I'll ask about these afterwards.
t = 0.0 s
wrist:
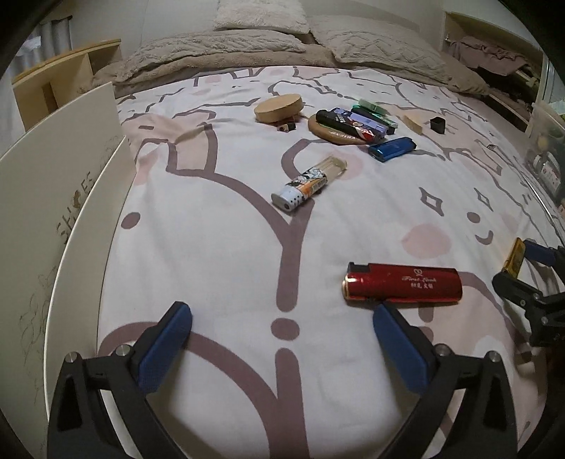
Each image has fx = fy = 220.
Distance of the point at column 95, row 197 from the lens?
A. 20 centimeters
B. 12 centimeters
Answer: B
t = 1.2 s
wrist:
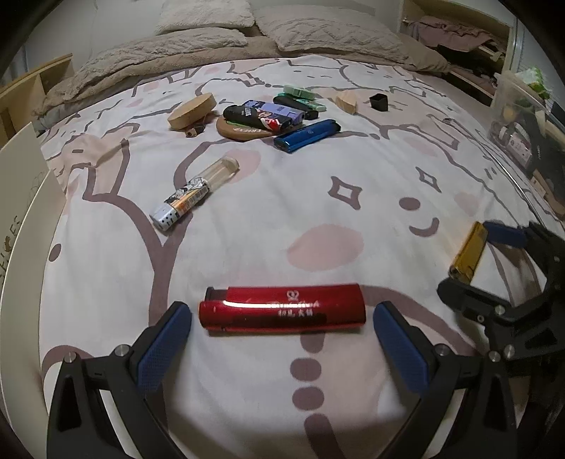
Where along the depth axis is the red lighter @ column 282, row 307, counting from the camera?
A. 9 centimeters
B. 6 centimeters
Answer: A
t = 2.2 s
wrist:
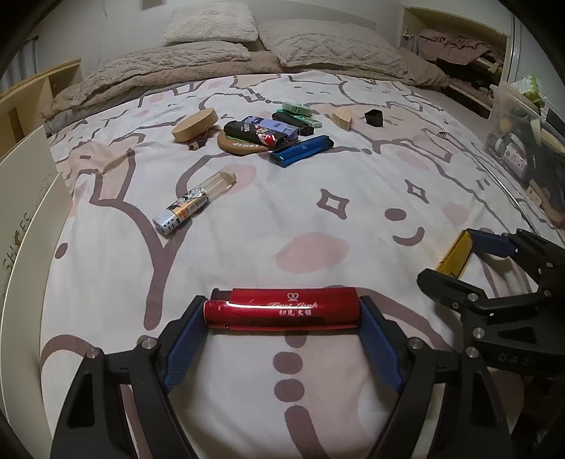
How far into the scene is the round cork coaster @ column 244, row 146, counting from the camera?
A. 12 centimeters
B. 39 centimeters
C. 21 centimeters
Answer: C
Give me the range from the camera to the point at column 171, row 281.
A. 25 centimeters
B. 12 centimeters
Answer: B
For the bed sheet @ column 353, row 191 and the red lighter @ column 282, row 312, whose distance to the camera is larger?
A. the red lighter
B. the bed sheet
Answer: B
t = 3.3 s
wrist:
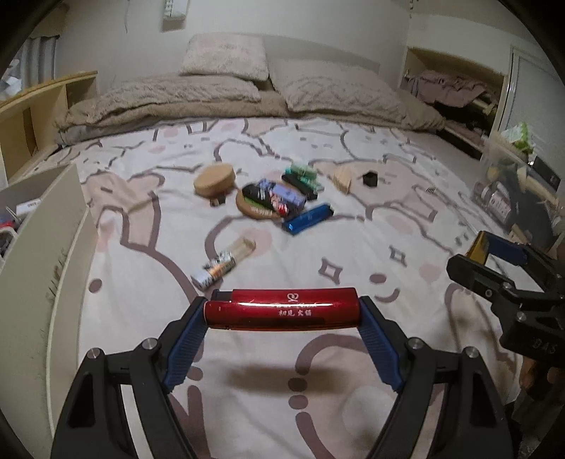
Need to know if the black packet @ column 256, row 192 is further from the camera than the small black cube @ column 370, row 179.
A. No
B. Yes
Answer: A
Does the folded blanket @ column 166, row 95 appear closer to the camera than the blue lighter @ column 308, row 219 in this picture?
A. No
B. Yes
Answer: A
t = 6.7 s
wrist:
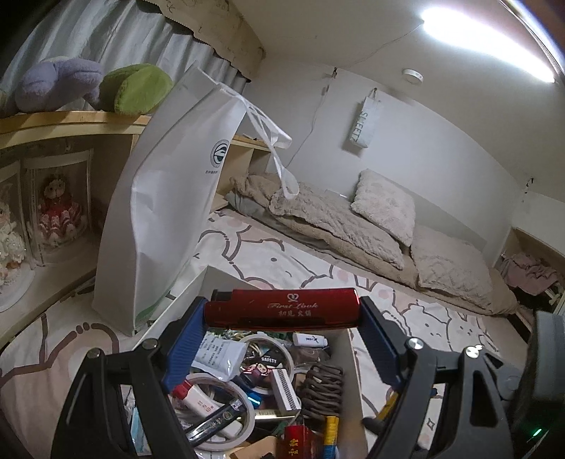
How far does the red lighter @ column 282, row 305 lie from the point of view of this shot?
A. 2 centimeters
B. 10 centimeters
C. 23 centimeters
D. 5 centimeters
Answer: B
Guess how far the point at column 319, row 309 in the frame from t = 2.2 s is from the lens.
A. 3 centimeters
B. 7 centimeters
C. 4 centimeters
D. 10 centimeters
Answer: D
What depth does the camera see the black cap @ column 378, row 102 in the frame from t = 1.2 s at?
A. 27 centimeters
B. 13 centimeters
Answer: A
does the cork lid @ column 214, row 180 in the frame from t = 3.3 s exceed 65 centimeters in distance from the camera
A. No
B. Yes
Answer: A
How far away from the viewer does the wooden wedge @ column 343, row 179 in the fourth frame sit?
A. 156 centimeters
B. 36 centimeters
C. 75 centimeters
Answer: B
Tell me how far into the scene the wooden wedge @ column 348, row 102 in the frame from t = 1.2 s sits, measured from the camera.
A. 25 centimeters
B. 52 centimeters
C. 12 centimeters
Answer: A
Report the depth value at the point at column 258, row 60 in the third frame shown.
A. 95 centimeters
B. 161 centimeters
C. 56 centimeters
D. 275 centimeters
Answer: C
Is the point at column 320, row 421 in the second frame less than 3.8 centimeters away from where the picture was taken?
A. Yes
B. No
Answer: B
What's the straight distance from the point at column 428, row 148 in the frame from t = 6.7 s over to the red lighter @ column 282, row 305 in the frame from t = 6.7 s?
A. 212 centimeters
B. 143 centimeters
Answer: B
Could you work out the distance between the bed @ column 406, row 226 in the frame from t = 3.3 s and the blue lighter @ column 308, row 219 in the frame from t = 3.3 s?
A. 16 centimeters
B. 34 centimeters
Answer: A
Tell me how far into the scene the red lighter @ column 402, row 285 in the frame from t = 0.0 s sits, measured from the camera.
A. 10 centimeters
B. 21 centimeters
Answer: A
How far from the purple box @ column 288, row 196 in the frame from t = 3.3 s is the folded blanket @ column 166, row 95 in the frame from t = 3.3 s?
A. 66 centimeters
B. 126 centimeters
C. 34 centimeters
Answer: A
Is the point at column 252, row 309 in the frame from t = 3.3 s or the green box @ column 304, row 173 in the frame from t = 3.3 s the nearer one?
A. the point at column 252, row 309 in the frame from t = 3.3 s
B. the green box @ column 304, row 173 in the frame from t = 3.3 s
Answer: A
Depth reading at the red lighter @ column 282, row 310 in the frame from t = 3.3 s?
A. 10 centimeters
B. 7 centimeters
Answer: A
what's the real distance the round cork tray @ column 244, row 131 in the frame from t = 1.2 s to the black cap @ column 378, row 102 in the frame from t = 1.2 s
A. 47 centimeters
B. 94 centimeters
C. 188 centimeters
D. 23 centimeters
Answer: D
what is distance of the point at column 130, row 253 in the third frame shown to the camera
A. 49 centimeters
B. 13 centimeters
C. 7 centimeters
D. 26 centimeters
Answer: B
